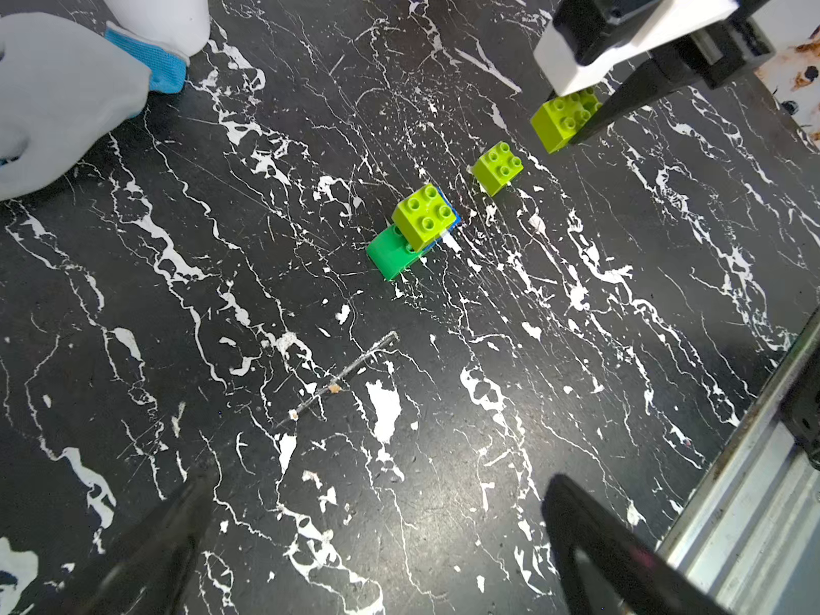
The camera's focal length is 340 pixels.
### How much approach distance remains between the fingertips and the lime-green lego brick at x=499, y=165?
257 millimetres from the fingertips.

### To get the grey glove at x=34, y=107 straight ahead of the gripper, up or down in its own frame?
It's up in the gripper's frame.

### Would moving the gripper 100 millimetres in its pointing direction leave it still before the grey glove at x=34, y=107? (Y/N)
Y

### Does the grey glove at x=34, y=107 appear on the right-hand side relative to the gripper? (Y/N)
N

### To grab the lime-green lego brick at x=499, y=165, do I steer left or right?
That's right.

